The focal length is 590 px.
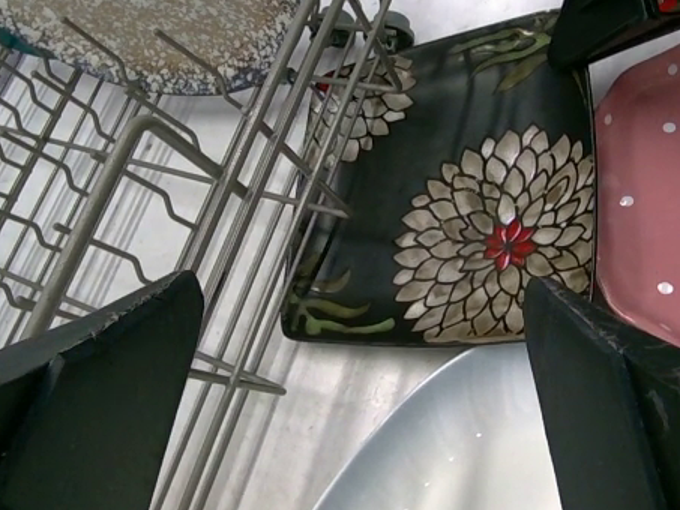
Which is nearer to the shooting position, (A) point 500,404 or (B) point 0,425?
(B) point 0,425

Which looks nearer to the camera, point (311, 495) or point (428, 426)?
point (428, 426)

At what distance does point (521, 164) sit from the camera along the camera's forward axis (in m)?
0.331

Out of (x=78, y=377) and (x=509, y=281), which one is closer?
(x=78, y=377)

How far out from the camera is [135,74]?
1.445ft

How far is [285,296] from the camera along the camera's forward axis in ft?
1.253

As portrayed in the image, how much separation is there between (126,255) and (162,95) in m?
0.137

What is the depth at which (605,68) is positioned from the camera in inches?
13.88

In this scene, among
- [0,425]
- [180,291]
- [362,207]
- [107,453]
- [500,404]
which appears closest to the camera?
[0,425]

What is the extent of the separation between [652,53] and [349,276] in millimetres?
232

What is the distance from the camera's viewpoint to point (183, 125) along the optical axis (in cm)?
47.0

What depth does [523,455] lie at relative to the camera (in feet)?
0.992

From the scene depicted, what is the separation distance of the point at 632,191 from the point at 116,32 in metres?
0.357

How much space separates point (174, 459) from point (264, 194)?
0.178 m

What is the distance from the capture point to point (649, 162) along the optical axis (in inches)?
12.45

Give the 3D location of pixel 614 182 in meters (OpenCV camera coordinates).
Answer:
(0.156, -0.041, 0.321)

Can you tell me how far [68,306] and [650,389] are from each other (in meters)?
0.463

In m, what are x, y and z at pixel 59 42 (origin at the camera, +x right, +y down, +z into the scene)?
(-0.203, -0.155, 0.432)

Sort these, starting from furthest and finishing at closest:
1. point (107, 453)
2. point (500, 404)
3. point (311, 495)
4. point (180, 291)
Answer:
point (311, 495) > point (500, 404) > point (180, 291) > point (107, 453)

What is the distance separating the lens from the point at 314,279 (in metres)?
0.373

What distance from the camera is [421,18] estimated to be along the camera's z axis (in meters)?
0.422

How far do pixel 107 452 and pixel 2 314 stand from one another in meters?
0.445

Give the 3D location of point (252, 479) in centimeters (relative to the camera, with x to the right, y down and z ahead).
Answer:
(-5.2, 13.5, 36.7)
